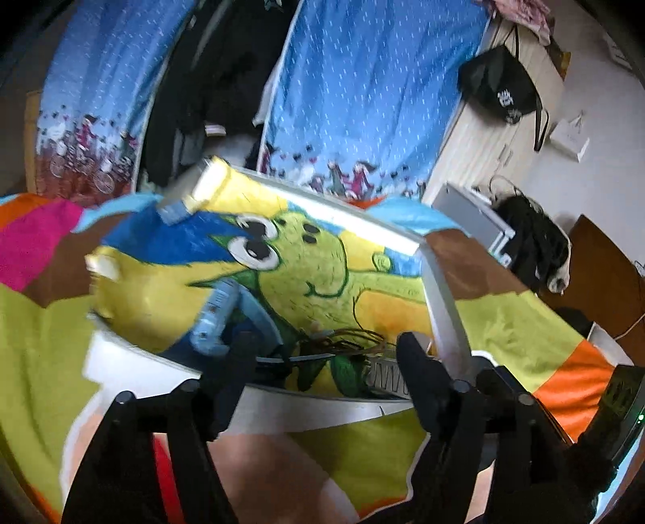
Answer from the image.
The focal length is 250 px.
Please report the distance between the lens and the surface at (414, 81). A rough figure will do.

627 mm

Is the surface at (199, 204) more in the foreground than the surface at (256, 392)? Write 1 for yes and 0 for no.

0

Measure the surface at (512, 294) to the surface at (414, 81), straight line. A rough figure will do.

742 mm

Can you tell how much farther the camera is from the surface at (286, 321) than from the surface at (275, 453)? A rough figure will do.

71 mm

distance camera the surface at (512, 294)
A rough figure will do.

441 mm

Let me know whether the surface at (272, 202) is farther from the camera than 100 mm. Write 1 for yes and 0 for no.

1

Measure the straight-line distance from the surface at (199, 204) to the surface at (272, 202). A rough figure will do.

96 mm

